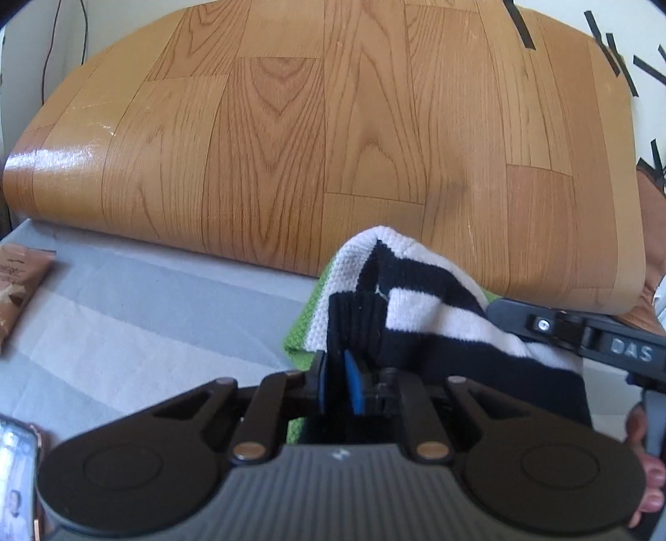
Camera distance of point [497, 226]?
around 24.9 cm
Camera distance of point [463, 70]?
around 25.0 cm
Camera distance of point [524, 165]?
around 25.0 cm
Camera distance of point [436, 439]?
around 6.0 cm
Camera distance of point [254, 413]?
around 7.1 cm
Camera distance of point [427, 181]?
around 24.0 cm
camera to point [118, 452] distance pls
around 4.6 cm
